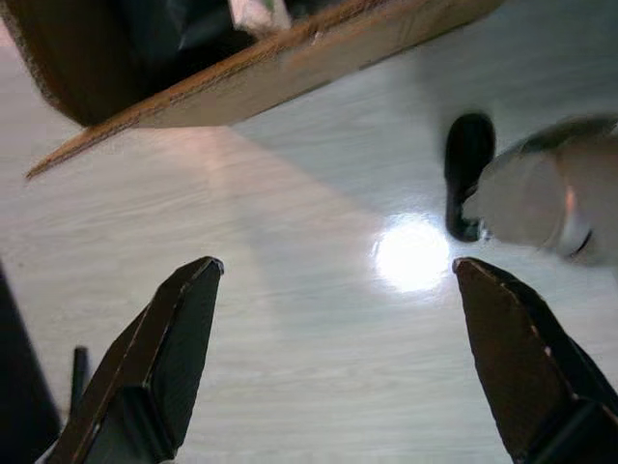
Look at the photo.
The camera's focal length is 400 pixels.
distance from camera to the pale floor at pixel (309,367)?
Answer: 717mm
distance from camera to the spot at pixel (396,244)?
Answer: 633mm
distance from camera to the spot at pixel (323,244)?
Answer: 648mm
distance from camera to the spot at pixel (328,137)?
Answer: 604mm
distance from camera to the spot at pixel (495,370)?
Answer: 89mm
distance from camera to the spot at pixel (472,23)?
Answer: 530mm
